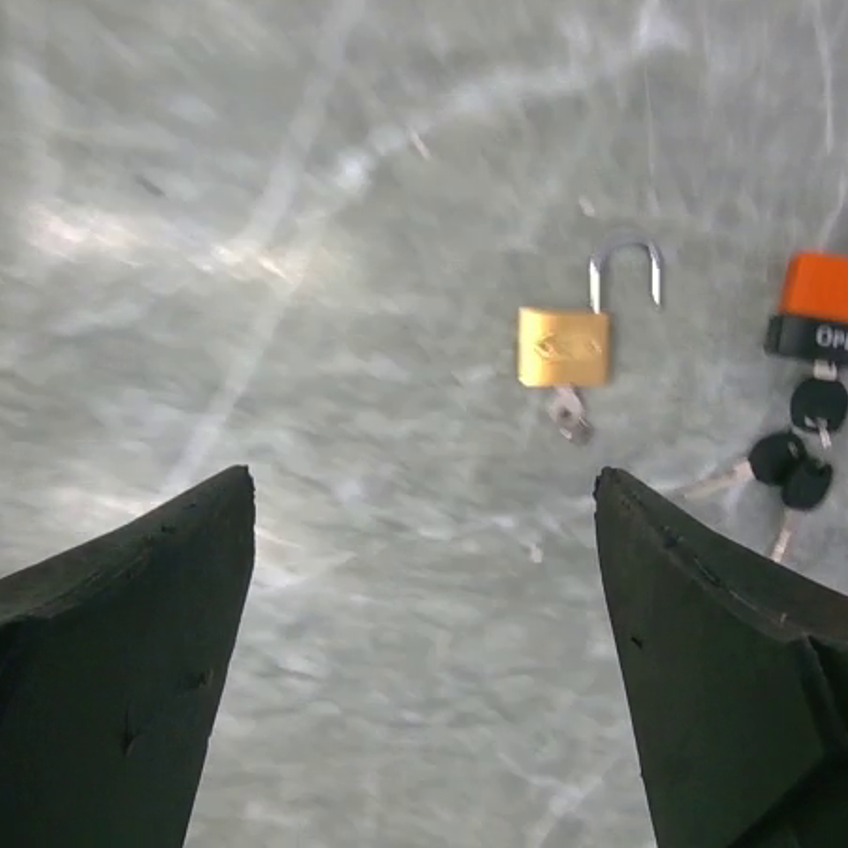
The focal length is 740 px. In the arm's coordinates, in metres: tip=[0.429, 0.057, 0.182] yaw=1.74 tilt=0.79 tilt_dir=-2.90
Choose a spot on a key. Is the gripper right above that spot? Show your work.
Key: pixel (794, 455)
Where the gripper would land: (471, 399)
Gap right in the picture ≈ 0.138 m
Gap up in the picture ≈ -0.023 m
Picture right, in the arm's axes = (cos(yaw), sin(yaw)) = (cos(1.74), sin(1.74)) = (-0.168, 0.986)
Picture up, in the arm's axes = (-sin(yaw), cos(yaw)) = (-0.986, -0.168)
Move = gap right × picture right + gap up × picture up = 0.138 × (-0.168, 0.986) + (-0.023) × (-0.986, -0.168) = (-0.001, 0.140) m
Target = tip + move = (0.429, 0.057) + (-0.001, 0.140) = (0.428, 0.197) m
Length of the move = √((-0.001)² + 0.140²) = 0.140 m
Lined up (within 0.02 m)? 0.140 ≥ 0.02, so no
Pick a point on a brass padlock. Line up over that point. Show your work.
Brass padlock: pixel (566, 345)
Where the gripper would land: (471, 399)
Gap right in the picture ≈ 0.041 m
Gap up in the picture ≈ 0.024 m
Picture right, in the arm's axes = (cos(yaw), sin(yaw)) = (cos(1.74), sin(1.74)) = (-0.168, 0.986)
Picture up, in the arm's axes = (-sin(yaw), cos(yaw)) = (-0.986, -0.168)
Move = gap right × picture right + gap up × picture up = 0.041 × (-0.168, 0.986) + 0.024 × (-0.986, -0.168) = (-0.031, 0.036) m
Target = tip + move = (0.429, 0.057) + (-0.031, 0.036) = (0.398, 0.093) m
Length of the move = √((-0.031)² + 0.036²) = 0.048 m
Already lined up (within 0.02 m)? 0.048 ≥ 0.02, so no
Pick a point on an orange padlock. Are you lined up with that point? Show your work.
Orange padlock: pixel (835, 309)
Where the gripper would land: (471, 399)
Gap right in the picture ≈ 0.147 m
Gap up in the picture ≈ 0.040 m
Picture right, in the arm's axes = (cos(yaw), sin(yaw)) = (cos(1.74), sin(1.74)) = (-0.168, 0.986)
Picture up, in the arm's axes = (-sin(yaw), cos(yaw)) = (-0.986, -0.168)
Move = gap right × picture right + gap up × picture up = 0.147 × (-0.168, 0.986) + 0.040 × (-0.986, -0.168) = (-0.064, 0.138) m
Target = tip + move = (0.429, 0.057) + (-0.064, 0.138) = (0.365, 0.195) m
Length of the move = √((-0.064)² + 0.138²) = 0.152 m
Lined up (within 0.02 m)? 0.152 ≥ 0.02, so no
